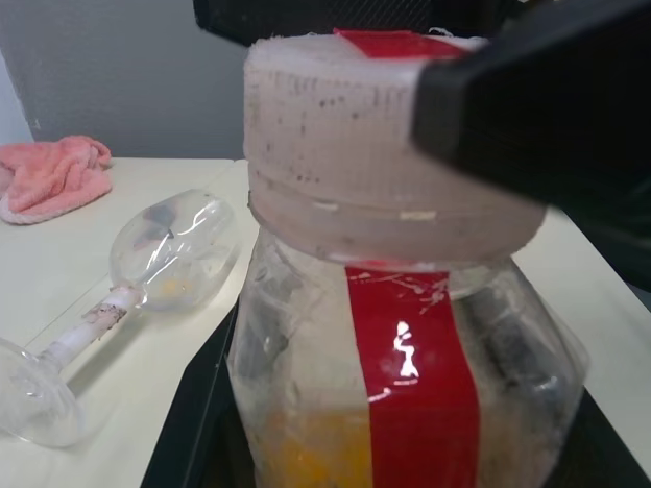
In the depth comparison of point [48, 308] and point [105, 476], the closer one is point [105, 476].
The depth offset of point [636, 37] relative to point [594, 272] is -11.1 in.
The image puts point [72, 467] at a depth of 7.7 in.
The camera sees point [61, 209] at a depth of 18.9 in.
